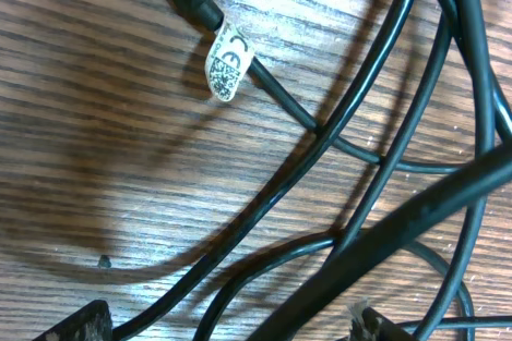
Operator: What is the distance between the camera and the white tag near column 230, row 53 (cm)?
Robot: About 8.3 centimetres.
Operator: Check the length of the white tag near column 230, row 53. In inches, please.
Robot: It's about 0.6 inches long.
